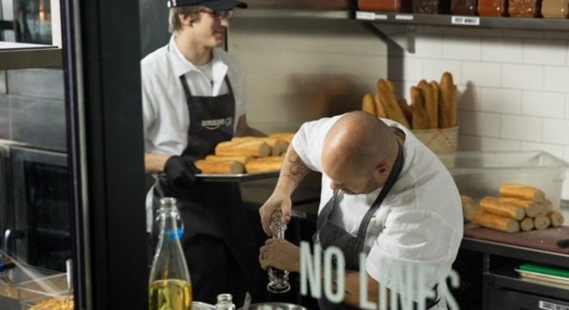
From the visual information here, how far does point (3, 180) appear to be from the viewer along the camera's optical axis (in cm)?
256

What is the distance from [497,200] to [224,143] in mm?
576

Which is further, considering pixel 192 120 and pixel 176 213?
pixel 192 120

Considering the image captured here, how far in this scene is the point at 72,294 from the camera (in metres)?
1.64

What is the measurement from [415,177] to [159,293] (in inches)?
17.2

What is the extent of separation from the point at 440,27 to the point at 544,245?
2.87ft

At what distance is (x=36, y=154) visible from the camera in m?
2.39

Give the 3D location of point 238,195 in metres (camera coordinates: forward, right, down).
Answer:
(2.18, -0.09, 0.08)

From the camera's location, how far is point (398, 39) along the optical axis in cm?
270

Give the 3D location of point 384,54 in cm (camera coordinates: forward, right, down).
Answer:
(266, 25, -25)

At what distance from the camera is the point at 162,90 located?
82.3 inches

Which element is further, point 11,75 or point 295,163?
point 11,75

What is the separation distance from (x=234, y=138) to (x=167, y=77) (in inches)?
7.9

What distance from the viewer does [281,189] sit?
1.96m

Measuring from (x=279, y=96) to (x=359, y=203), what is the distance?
0.69 metres

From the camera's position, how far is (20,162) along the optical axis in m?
2.44

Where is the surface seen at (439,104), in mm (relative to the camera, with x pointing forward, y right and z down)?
(2680, 384, -125)

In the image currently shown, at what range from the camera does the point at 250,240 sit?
208 cm

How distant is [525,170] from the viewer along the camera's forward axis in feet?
8.09

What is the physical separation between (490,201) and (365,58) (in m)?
0.58

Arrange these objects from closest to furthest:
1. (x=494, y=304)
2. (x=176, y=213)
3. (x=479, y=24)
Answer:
(x=176, y=213), (x=494, y=304), (x=479, y=24)

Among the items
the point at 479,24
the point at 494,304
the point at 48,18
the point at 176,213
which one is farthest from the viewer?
the point at 479,24
